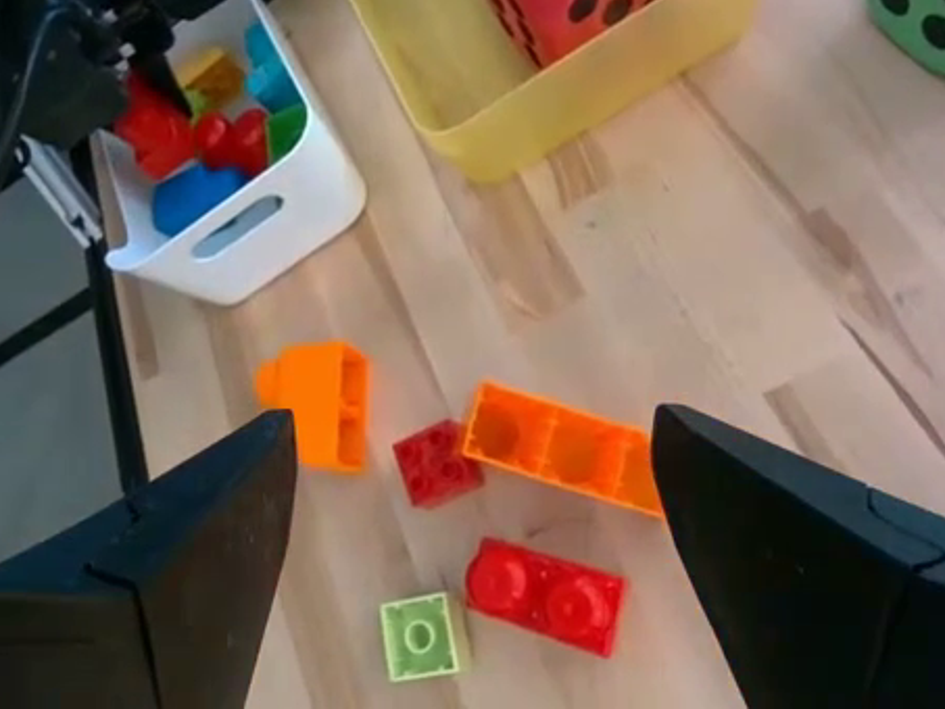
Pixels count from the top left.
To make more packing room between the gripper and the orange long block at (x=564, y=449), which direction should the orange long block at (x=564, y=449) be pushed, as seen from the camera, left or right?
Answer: Right
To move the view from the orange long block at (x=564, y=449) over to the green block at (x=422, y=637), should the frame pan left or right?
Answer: Left
